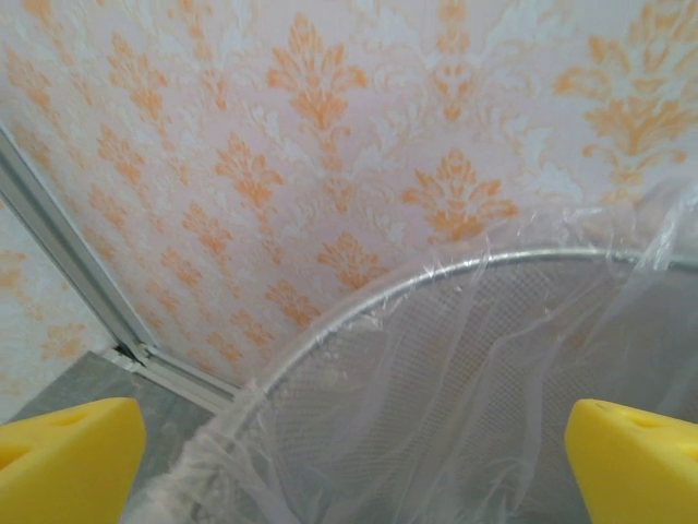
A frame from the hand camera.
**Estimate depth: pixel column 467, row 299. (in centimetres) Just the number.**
19.1

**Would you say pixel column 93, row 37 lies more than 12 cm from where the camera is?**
yes

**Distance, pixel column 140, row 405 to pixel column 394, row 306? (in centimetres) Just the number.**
44.2

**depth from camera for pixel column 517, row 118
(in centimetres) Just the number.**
17.3

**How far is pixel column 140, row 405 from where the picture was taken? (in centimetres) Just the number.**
49.7

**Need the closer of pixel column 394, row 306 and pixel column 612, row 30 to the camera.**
pixel column 612, row 30

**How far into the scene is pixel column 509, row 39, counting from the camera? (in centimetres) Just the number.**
15.7

